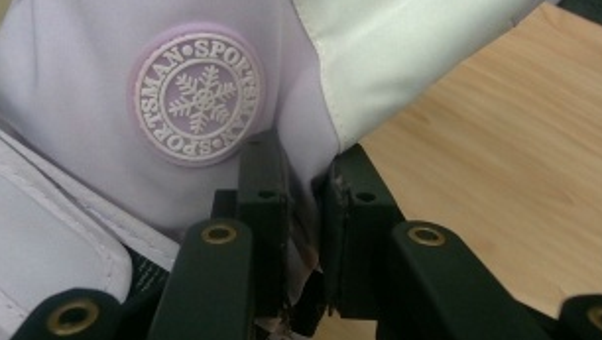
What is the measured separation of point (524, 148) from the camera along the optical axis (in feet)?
0.994

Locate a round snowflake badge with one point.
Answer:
[199,97]

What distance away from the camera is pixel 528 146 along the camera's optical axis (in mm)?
304

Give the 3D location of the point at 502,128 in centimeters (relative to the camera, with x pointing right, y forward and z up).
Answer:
(13.8, 31.0, 2.9)

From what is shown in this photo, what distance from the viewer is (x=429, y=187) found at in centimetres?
27.8

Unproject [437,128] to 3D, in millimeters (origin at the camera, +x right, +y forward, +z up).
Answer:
(93, 304, 29)

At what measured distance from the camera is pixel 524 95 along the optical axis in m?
0.329

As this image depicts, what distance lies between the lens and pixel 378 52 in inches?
3.44

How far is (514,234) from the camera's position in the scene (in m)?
0.267

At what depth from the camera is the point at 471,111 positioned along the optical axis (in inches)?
12.45

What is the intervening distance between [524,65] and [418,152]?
12.9cm

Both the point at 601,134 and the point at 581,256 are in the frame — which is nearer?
the point at 581,256

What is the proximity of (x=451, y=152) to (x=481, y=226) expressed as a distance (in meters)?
0.053

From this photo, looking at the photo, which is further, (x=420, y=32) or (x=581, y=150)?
(x=581, y=150)

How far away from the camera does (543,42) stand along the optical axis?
1.190ft

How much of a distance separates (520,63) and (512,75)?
0.017 meters

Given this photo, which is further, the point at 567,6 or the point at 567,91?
the point at 567,6
